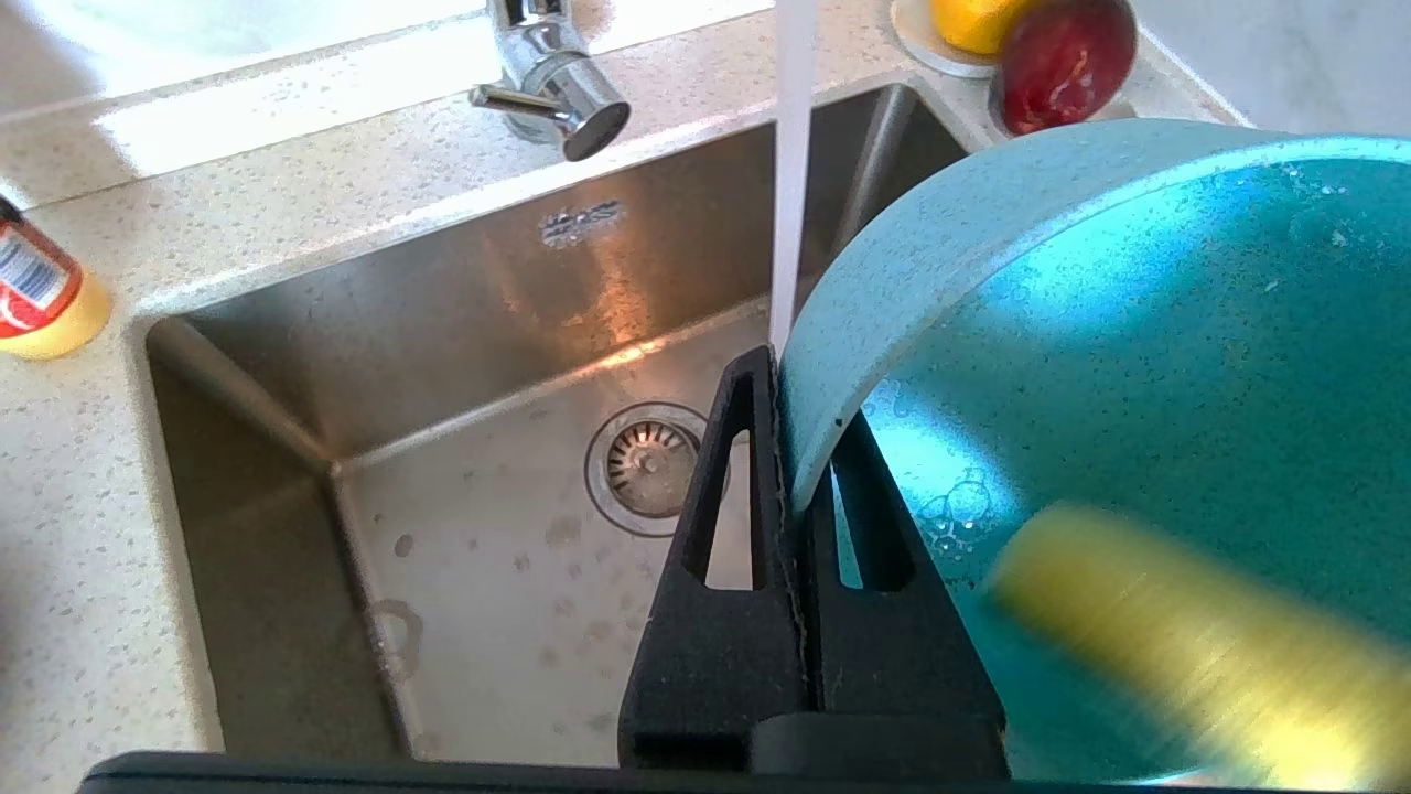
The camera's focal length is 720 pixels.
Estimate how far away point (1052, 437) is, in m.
0.178
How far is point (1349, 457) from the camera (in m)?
0.147
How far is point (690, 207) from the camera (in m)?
0.511
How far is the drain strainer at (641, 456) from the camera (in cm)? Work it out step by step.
Real span ≈ 10.8 cm
Edge pixels: (621, 528), (657, 403)
Span in the image = √((657 − 621)² + (528 − 403)²) = 130 px
Depth = focal length × real span / span in the image = 720 × 10.8 / 130 = 59.8 cm
